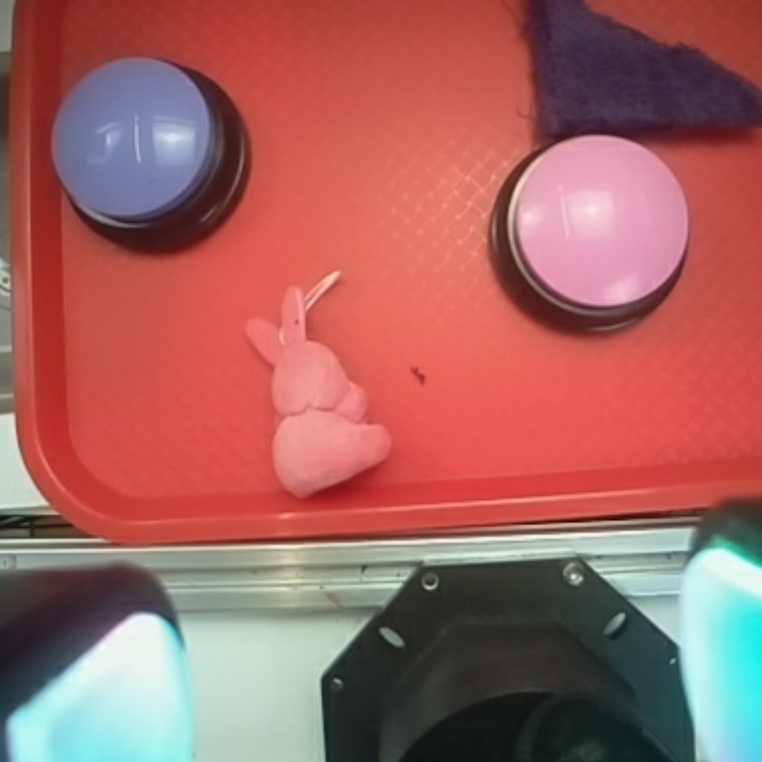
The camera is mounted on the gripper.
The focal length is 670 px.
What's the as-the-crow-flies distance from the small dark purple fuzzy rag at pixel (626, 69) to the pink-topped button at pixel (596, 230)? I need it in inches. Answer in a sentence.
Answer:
A straight line from the small dark purple fuzzy rag to the pink-topped button at pixel (596, 230) would be 3.7 inches long.
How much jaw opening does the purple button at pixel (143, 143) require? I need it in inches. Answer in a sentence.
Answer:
To fit around the purple button at pixel (143, 143), the fingers should spread 3.3 inches.
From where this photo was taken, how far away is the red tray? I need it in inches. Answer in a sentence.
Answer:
The red tray has a depth from the camera of 13.1 inches.
